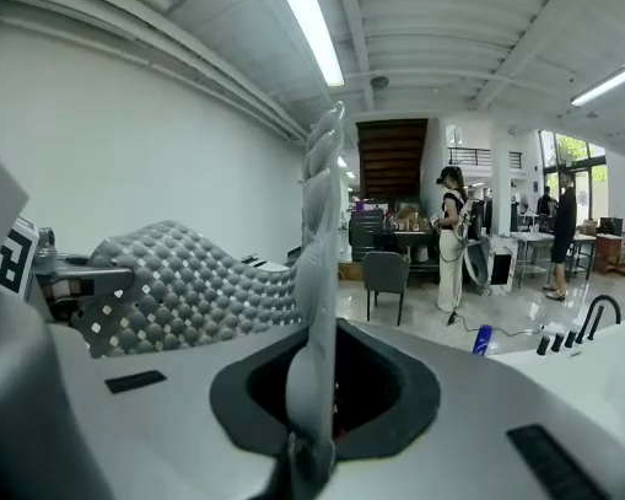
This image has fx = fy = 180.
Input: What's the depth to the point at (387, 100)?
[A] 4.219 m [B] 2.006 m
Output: B
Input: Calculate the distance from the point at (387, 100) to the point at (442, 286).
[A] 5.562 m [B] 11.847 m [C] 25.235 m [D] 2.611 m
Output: D
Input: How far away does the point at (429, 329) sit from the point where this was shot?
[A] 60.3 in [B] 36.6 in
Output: A
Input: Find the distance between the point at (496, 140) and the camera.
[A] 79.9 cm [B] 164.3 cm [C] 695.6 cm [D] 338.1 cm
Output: B
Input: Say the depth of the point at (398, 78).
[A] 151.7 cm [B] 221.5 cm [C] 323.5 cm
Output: A
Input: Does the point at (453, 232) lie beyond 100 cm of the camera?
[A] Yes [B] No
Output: A
